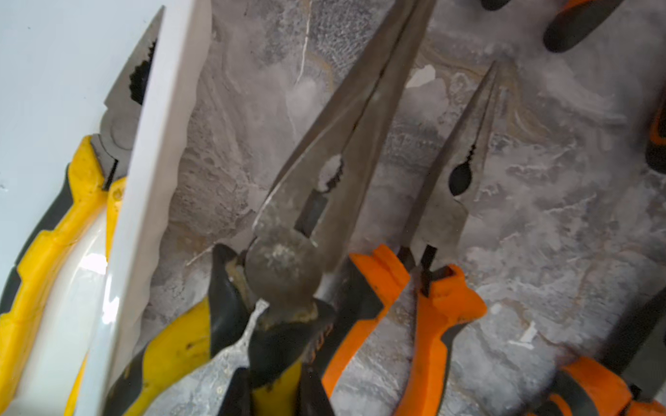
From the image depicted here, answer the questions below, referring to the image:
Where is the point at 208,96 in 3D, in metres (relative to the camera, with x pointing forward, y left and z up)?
(0.127, 0.052, 0.043)

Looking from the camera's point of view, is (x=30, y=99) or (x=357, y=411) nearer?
(x=30, y=99)

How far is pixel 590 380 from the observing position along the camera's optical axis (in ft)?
0.522

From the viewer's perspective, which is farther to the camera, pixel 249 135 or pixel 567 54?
pixel 567 54

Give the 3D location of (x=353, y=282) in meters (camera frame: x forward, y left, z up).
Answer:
(0.134, -0.007, -0.028)

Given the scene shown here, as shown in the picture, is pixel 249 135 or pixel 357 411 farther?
pixel 357 411

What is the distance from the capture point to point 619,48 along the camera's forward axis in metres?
0.156

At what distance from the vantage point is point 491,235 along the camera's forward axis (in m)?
0.157

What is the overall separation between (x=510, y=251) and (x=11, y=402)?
9.10 inches

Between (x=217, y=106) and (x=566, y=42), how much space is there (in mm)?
136

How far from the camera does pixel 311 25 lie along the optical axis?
0.429 feet

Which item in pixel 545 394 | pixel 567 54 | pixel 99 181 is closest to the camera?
pixel 99 181

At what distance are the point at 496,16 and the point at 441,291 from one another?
10.6cm

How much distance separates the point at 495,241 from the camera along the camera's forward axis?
0.158 m

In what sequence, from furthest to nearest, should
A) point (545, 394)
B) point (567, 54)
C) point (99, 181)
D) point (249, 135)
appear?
point (545, 394) > point (567, 54) > point (249, 135) > point (99, 181)

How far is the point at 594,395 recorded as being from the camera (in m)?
0.157

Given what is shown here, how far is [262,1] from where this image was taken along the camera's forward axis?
0.413 ft

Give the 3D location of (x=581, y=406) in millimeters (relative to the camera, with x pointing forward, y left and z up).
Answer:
(159, -102, -78)

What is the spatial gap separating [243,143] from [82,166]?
0.060m

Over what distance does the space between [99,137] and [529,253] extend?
0.605 feet

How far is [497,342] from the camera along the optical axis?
165mm

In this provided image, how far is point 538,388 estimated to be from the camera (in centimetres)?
17.3
